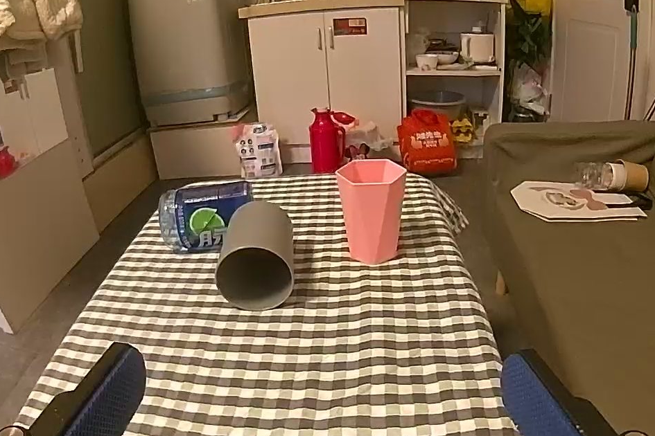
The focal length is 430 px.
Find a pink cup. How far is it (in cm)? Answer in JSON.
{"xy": [369, 186], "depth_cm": 39.4}
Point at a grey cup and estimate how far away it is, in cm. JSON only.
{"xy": [254, 277], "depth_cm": 42.5}
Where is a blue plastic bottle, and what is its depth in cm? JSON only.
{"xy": [196, 214], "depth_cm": 46.2}
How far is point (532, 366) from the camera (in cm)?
9.2
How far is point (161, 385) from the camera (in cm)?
31.2
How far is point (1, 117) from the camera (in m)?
1.02
